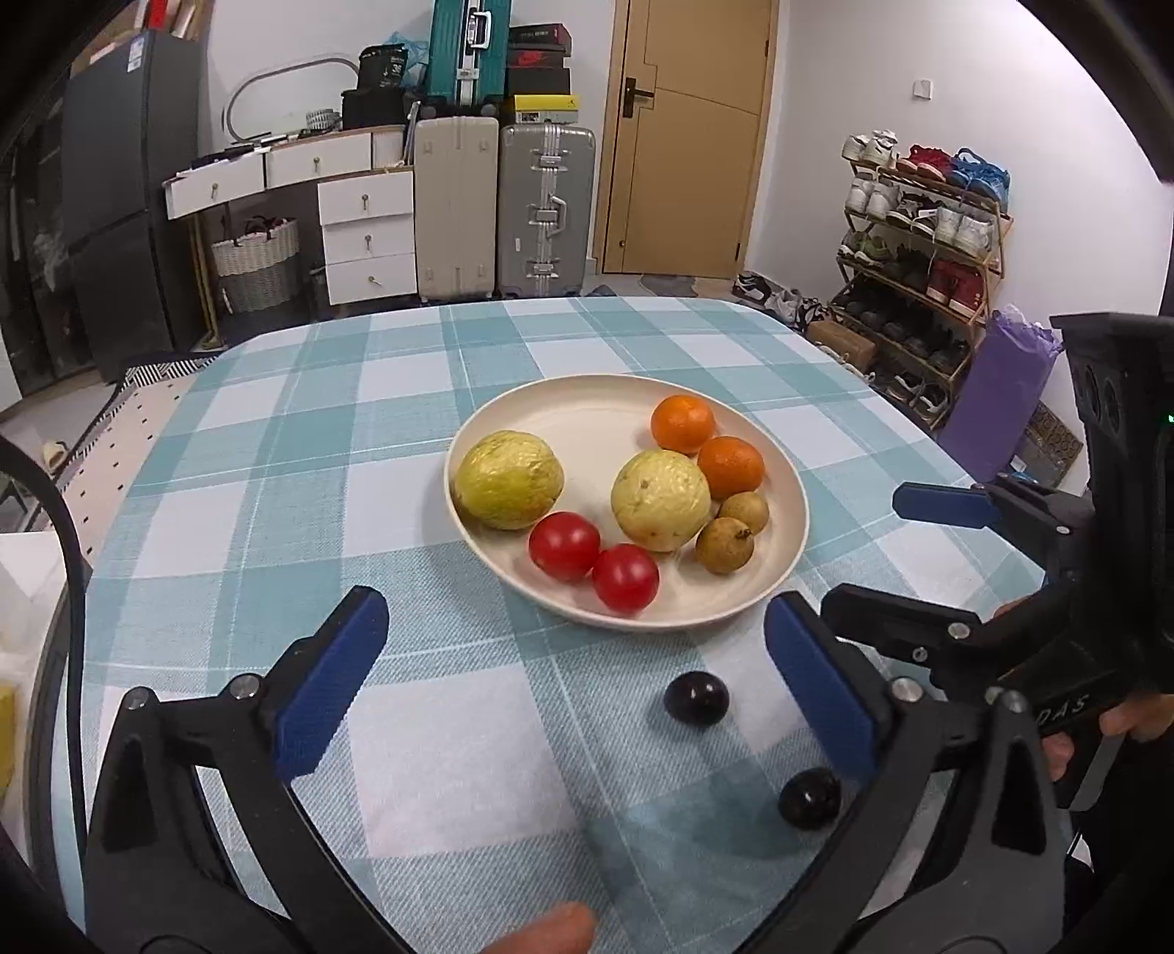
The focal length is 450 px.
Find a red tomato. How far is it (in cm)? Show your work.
Position in the image: (564, 541)
Edges: (533, 527), (594, 562)
Size in the image = √((594 - 533)² + (562 - 527)²) = 70 px
Real size ≈ 3.6 cm
Depth = focal length · real size / size in the image = 450 · 3.6 / 70 = 23.1 cm
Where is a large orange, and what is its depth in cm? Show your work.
Position in the image: (682, 419)
Edges: (652, 415), (714, 431)
Size in the image = √((714 - 652)² + (431 - 415)²) = 64 px
Real size ≈ 4.8 cm
Depth = focal length · real size / size in the image = 450 · 4.8 / 64 = 33.8 cm
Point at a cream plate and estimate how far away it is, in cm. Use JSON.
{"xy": [593, 419], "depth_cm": 35.1}
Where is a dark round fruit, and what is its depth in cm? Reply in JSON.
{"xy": [695, 697], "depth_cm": 17.5}
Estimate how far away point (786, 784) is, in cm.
14.8
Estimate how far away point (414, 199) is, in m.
1.503
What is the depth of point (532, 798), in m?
0.153
